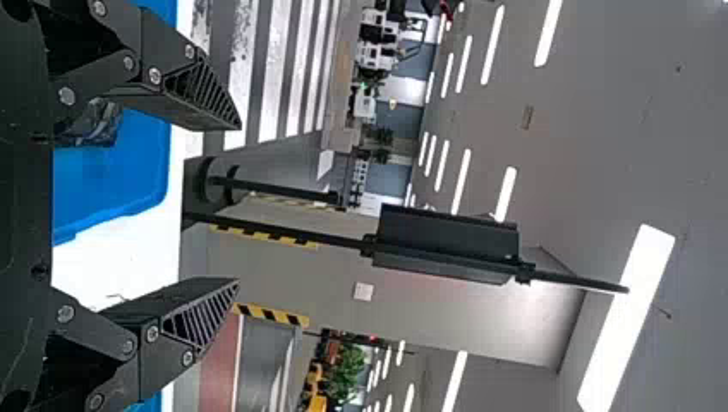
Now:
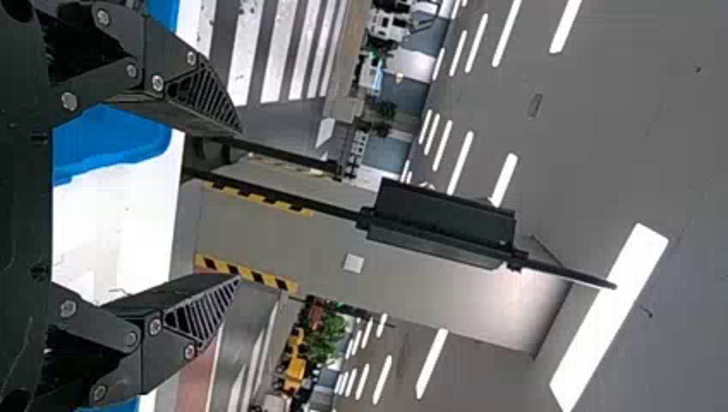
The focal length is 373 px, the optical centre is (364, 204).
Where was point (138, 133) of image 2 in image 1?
[136, 186]
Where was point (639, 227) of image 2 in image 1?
[644, 228]
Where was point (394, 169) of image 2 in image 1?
[397, 193]
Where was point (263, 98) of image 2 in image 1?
[261, 138]
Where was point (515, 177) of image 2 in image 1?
[516, 190]
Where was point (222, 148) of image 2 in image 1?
[224, 190]
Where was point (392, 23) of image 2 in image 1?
[380, 53]
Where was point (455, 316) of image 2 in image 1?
[472, 337]
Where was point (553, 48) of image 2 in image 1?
[537, 62]
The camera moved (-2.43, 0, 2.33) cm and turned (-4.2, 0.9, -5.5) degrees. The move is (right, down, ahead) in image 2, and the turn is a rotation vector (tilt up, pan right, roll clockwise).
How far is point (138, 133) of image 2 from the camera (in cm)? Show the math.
In image 1: (136, 186)
Lens distortion: small
Corrected for the turn = (136, 186) rotated by (4.2, -0.9, 5.5) degrees = (130, 136)
Parallax in x = 130 − 138 = -8 px, too small to triangulate
Depth by eye ≈ 46.5 cm
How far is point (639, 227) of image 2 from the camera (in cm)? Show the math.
In image 1: (644, 228)
Lens distortion: small
Corrected for the turn = (644, 228) rotated by (4.2, -0.9, 5.5) degrees = (631, 227)
Parallax in x = 631 − 639 = -8 px, too small to triangulate
Depth by eye ≈ 213.2 cm
